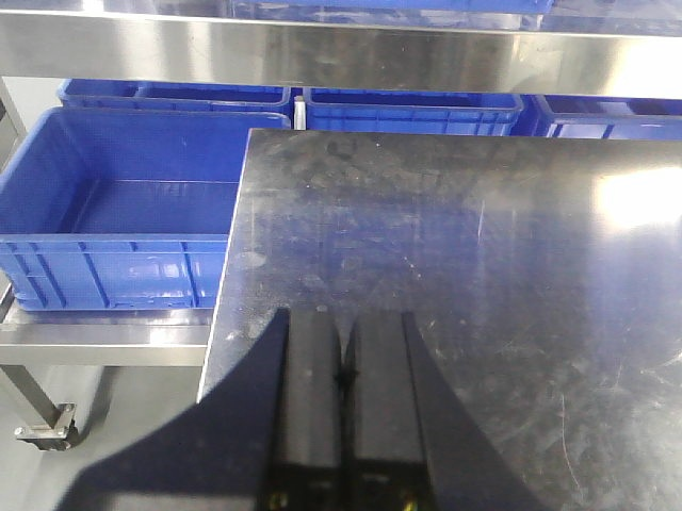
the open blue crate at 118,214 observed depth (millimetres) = 997
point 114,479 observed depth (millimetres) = 60
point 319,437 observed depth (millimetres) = 82
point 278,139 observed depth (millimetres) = 480
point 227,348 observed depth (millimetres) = 318
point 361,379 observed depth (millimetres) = 93
